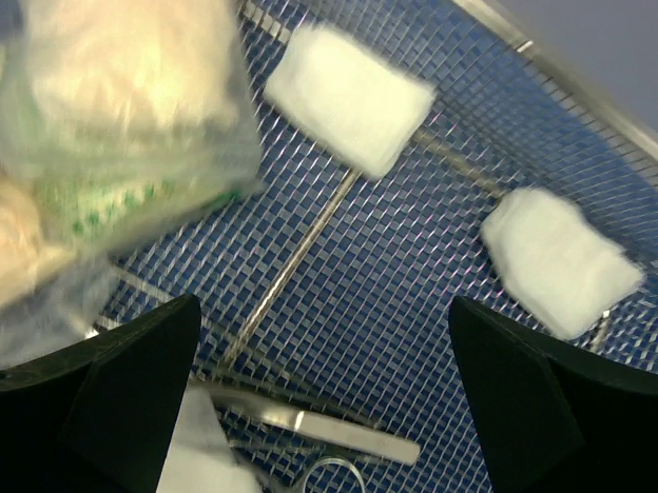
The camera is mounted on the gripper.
range point <589, 385> to point <306, 327> (mm) = 131
point <360, 363> / point <268, 480> distance (mm) = 63
point-to-point distance point <253, 378>–point <449, 371> (mm) = 93
point <360, 363> z-depth (mm) = 192
camera-to-point <527, 458> distance (mm) = 90
point <306, 327> camera distance (mm) = 188
